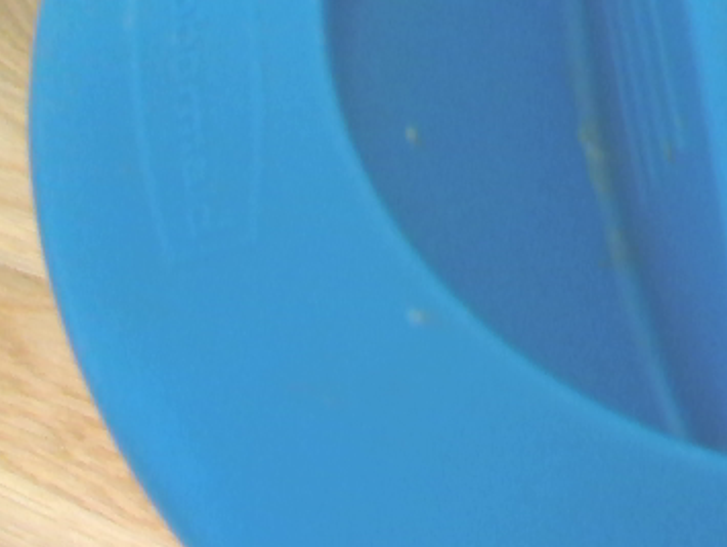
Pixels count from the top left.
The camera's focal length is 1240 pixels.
### depth from camera for point (11, 308)
Give it in cm.
35.7 cm

### How far off is point (3, 509) from whoever took this picture in cm?
33.6 cm

### Where along the depth axis is point (27, 46), counting from the camera in cm?
38.8 cm

